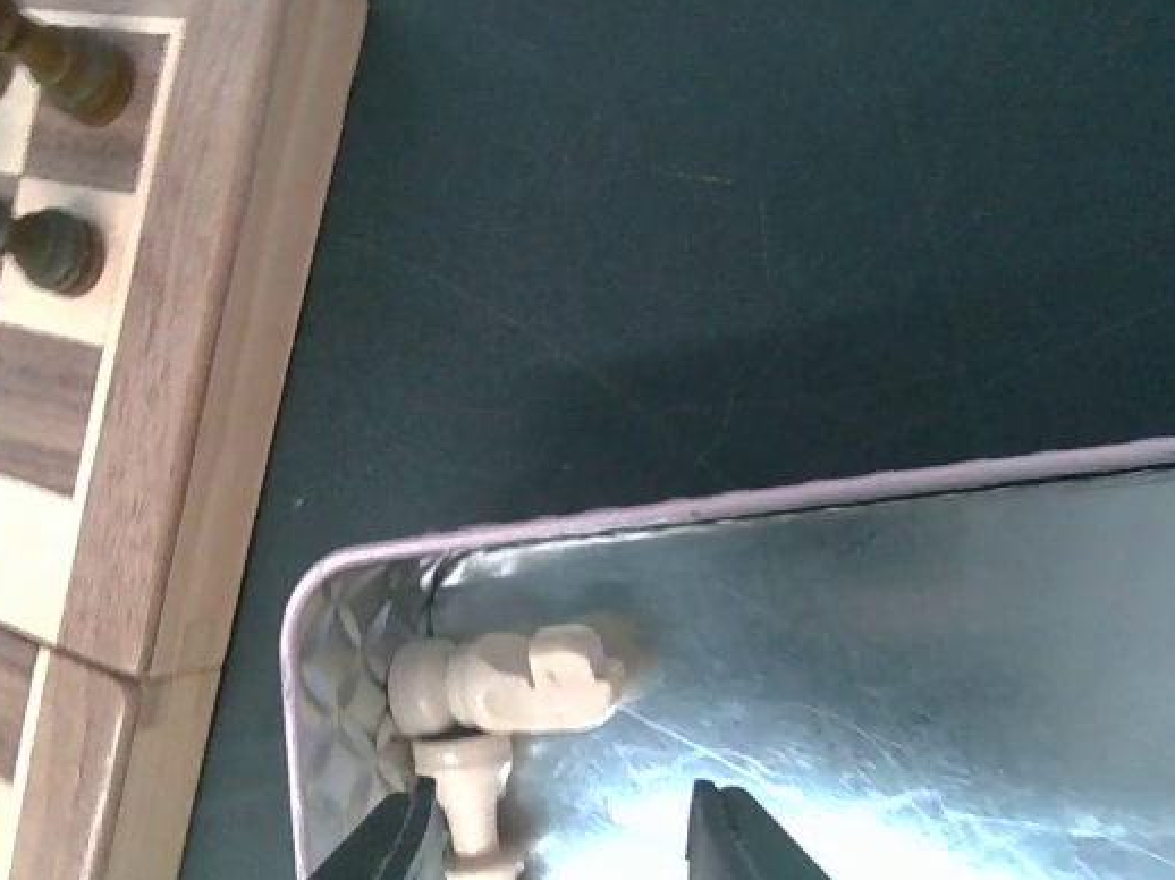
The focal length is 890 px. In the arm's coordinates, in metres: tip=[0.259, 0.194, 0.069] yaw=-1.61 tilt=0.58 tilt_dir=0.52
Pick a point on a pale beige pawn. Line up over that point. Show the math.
Pale beige pawn: at (552, 681)
Spot straight below the gripper: (677, 732)
Error right in the picture ≈ -0.015 m
Error up in the picture ≈ 0.009 m
Picture right, in the arm's axes = (cos(yaw), sin(yaw)) = (cos(-1.61), sin(-1.61)) = (-0.039, -0.999)
Picture up, in the arm's axes = (-sin(yaw), cos(yaw)) = (0.999, -0.039)
Move = error right × picture right + error up × picture up = -0.015 × (-0.039, -0.999) + 0.009 × (0.999, -0.039) = (0.010, 0.015) m
New position = tip + move = (0.259, 0.194) + (0.010, 0.015) = (0.269, 0.209) m
Distance to move = √(0.010² + 0.015²) = 0.018 m
Lined up to begin with (within 0.02 m)? 0.018 < 0.02, so yes
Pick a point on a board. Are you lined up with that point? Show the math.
Board: at (46, 461)
Spot straight below the gripper: (677, 732)
Error right in the picture ≈ -0.118 m
Error up in the picture ≈ 0.047 m
Picture right, in the arm's axes = (cos(yaw), sin(yaw)) = (cos(-1.61), sin(-1.61)) = (-0.039, -0.999)
Picture up, in the arm's axes = (-sin(yaw), cos(yaw)) = (0.999, -0.039)
Move = error right × picture right + error up × picture up = -0.118 × (-0.039, -0.999) + 0.047 × (0.999, -0.039) = (0.052, 0.116) m
New position = tip + move = (0.259, 0.194) + (0.052, 0.116) = (0.311, 0.310) m
Distance to move = √(0.052² + 0.116²) = 0.127 m
Lined up (within 0.02 m)? 0.127 ≥ 0.02, so no
